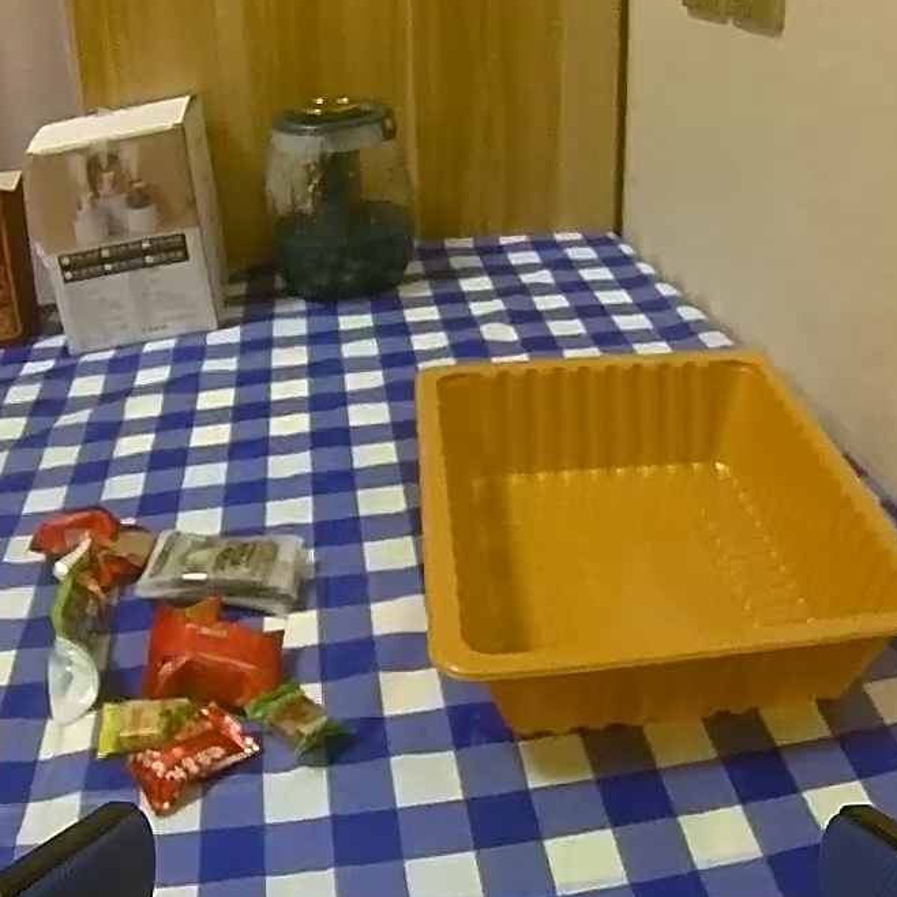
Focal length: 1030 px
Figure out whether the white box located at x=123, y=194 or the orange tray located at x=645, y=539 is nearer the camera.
The orange tray.
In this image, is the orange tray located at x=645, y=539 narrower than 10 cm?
No.
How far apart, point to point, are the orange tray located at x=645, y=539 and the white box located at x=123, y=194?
Around 49.9 cm.
